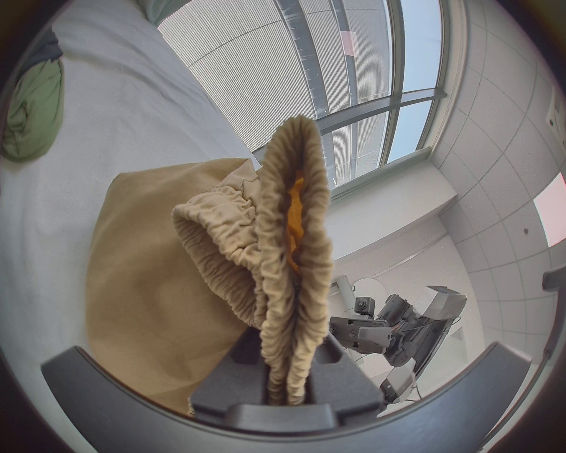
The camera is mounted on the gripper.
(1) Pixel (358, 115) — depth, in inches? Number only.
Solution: 44.6
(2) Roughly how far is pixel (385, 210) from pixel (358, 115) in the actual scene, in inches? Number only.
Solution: 51.2
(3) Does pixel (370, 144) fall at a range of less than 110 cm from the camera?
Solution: no
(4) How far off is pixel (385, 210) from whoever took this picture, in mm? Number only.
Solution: 1863
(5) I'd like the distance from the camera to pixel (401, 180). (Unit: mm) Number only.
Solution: 1873
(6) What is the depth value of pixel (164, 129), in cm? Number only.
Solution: 24.9
